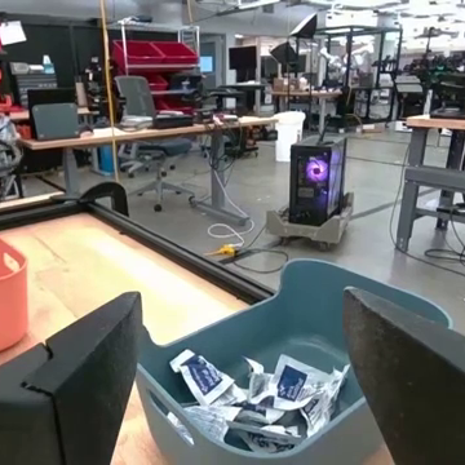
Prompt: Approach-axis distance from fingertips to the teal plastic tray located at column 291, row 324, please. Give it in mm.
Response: Around 236 millimetres

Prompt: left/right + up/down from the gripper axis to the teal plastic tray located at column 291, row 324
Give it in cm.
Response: Right 7.5 centimetres, down 15.7 centimetres

